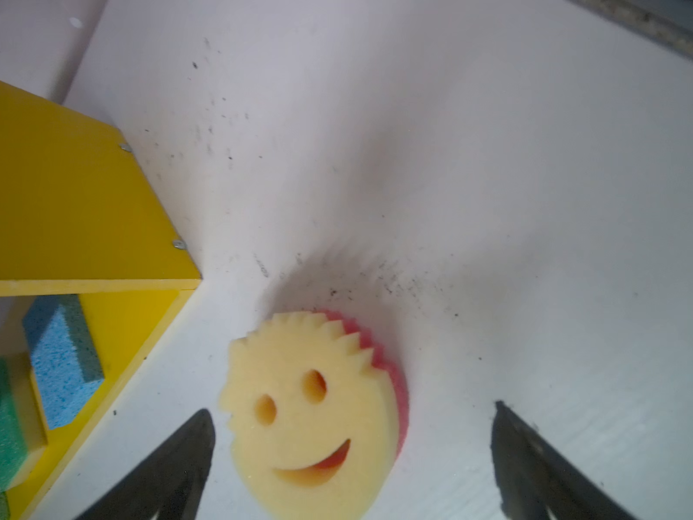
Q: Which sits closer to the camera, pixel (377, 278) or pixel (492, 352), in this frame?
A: Pixel (492, 352) is closer.
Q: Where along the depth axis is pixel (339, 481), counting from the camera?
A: 0.141 m, roughly.
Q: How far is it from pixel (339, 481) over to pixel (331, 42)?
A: About 0.245 m apart.
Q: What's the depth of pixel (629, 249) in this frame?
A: Around 0.125 m.
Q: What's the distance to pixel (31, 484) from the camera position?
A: 0.325 m, roughly.
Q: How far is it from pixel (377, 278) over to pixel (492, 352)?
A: Close to 0.071 m.
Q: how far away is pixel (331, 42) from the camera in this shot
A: That's 0.199 m.
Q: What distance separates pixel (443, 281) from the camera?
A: Approximately 0.158 m.
